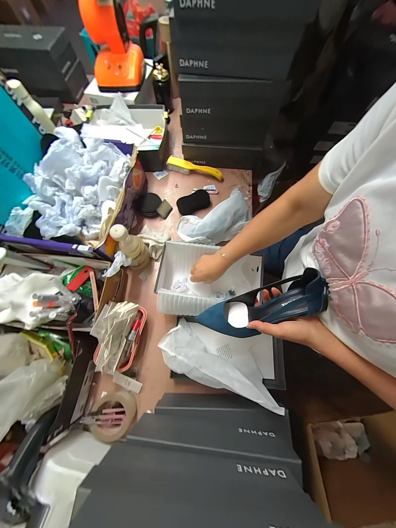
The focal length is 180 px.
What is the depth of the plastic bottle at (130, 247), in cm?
53.0
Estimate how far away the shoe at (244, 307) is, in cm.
36.3
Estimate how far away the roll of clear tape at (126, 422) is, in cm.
46.1
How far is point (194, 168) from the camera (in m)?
0.697
